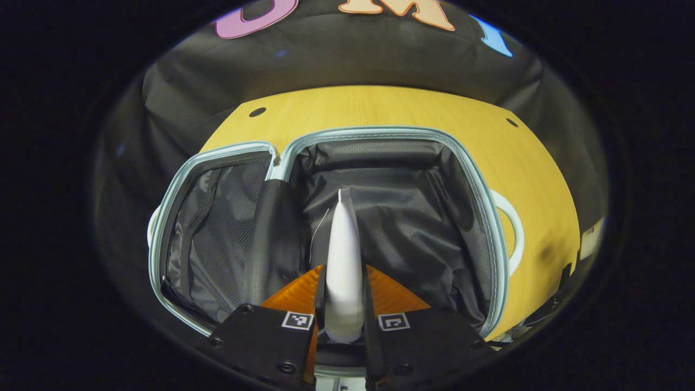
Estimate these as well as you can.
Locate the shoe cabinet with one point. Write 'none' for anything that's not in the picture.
none
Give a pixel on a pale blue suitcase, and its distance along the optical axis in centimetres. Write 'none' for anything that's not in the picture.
[491, 228], 12.6 centimetres
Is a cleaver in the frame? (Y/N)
N
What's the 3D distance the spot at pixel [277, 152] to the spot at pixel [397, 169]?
approx. 16.6 centimetres
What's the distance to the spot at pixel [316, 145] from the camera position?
approx. 21.0 centimetres
